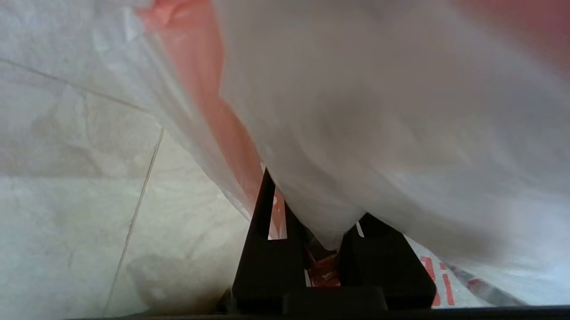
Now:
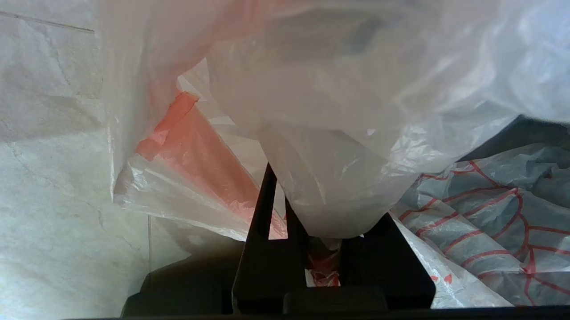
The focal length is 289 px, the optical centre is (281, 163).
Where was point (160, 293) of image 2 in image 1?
out of view
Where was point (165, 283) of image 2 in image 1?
out of view
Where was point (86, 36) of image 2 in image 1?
[117, 105]
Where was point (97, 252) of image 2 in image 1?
[53, 294]
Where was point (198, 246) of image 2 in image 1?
[159, 300]
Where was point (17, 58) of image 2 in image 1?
[52, 112]
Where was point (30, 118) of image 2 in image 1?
[41, 159]
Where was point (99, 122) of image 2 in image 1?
[103, 172]
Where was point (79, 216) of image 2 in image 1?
[49, 254]
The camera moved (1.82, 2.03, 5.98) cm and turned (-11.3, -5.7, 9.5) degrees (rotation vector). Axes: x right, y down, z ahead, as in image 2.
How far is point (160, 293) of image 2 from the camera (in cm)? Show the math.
Match in image 1: out of view, so can't triangulate
Estimated depth ≈ 49.1 cm
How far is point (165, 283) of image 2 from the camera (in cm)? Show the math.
Match in image 1: out of view, so can't triangulate
Estimated depth ≈ 50.7 cm
